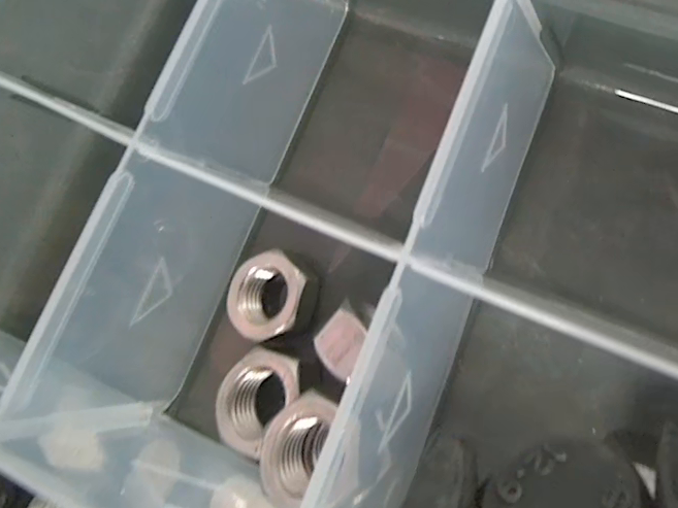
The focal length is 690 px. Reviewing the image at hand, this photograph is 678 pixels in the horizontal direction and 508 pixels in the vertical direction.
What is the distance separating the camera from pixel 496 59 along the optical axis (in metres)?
0.151

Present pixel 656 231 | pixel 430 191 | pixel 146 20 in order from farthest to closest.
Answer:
pixel 146 20
pixel 656 231
pixel 430 191

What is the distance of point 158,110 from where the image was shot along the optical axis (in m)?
0.183

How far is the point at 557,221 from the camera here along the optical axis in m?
0.189

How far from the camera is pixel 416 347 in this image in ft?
0.555

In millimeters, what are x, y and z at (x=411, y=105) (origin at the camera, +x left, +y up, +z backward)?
(-21, 41, -212)

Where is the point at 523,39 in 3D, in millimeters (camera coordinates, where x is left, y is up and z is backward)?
(-43, 48, -160)

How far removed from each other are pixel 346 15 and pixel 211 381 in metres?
0.108

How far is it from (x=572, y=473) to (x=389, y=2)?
156 mm

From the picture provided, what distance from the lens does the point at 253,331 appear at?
0.704ft

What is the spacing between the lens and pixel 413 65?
21.3 centimetres

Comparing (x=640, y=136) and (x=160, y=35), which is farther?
(x=160, y=35)

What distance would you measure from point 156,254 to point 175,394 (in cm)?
4.7

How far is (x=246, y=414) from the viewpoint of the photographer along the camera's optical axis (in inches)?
8.48

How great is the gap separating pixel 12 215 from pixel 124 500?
11.2cm

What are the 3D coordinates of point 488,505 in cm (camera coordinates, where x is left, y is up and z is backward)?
(-1.8, -2.7, -8.7)

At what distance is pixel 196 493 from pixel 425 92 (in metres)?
0.109

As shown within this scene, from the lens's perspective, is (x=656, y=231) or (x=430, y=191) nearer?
(x=430, y=191)

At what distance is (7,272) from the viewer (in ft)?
0.864

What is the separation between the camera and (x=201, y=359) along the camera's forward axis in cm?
23.2

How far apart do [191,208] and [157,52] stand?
7.8cm

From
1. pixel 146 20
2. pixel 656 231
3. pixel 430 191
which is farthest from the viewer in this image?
pixel 146 20

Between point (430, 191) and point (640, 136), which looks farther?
point (640, 136)
